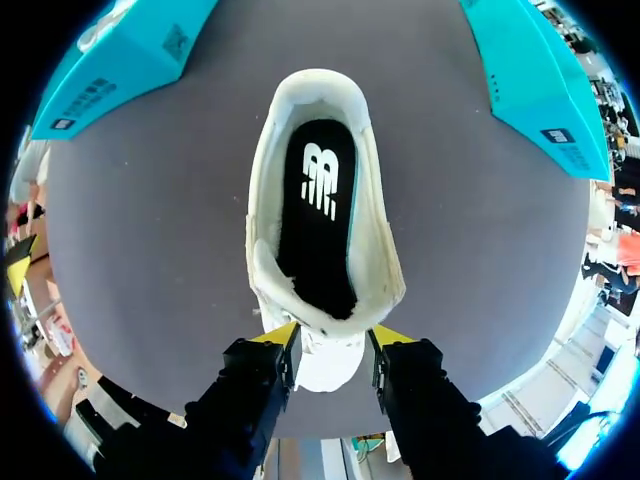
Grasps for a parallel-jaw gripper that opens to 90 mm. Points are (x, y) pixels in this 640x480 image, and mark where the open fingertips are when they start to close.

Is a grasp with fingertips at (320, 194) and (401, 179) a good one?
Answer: Yes

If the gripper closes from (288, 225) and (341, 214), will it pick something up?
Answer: No

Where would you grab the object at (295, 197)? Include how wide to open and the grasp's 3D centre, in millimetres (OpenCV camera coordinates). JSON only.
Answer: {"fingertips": [[251, 156], [381, 176]], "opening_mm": 90, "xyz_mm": [-11, -54, 131]}

